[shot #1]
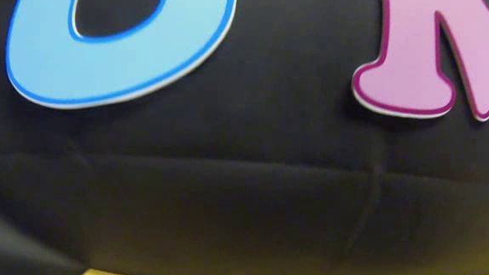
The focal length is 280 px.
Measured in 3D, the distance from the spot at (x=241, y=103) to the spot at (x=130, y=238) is 0.27 m.
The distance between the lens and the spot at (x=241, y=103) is 0.26 m.
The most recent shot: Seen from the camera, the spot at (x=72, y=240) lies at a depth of 0.37 m.
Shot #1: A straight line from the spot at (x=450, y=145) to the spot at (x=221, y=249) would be 0.32 m long.
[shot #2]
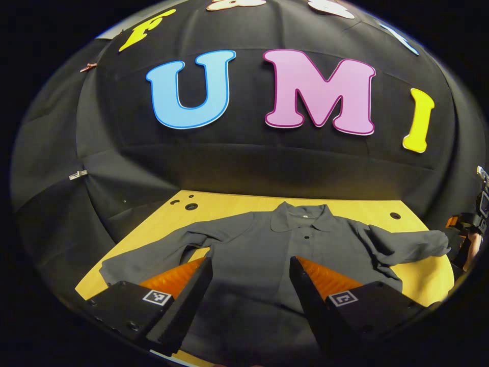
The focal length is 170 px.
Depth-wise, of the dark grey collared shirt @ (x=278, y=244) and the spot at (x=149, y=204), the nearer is the dark grey collared shirt @ (x=278, y=244).
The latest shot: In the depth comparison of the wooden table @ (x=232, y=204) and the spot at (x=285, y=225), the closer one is the spot at (x=285, y=225).
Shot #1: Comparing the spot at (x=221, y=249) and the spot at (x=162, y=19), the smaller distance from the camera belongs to the spot at (x=162, y=19).
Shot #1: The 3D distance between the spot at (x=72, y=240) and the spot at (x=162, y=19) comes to 0.41 m.
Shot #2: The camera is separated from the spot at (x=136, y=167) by 0.67 m.
